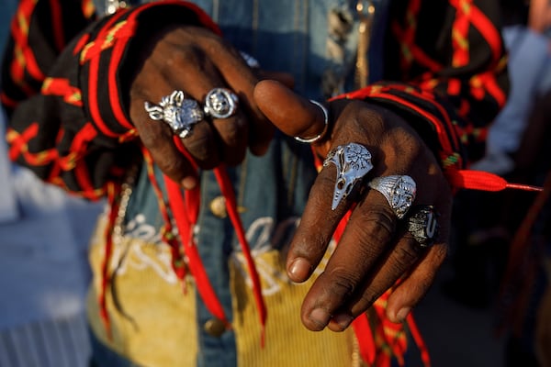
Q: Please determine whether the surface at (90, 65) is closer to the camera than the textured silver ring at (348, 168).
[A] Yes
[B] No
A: B
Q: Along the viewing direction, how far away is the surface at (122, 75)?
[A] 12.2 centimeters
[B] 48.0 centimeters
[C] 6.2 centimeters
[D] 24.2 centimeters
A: B
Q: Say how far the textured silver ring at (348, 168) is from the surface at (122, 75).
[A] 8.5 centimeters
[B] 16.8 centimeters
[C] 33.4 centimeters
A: B
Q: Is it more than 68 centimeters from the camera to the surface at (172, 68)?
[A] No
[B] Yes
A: A
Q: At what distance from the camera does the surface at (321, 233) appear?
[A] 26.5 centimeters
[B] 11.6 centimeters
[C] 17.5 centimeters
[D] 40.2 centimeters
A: D
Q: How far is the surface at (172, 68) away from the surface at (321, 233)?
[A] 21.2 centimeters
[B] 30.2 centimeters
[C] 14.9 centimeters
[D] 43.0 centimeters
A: C
